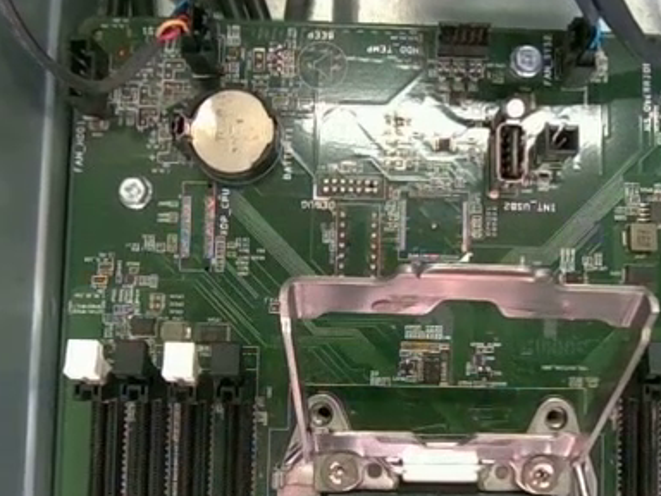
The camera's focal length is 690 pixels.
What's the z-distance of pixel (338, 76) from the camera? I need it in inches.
Roughly 6.8 inches from the viewpoint.

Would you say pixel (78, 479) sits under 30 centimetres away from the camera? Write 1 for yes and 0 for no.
1

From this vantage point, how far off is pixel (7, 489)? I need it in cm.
15.0 centimetres, roughly.

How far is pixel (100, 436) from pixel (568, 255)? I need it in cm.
My estimate is 11.9 centimetres.

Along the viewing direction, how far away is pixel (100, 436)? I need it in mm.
Pixel (100, 436) sits about 161 millimetres away.

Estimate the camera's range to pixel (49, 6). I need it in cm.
About 16.9 centimetres.

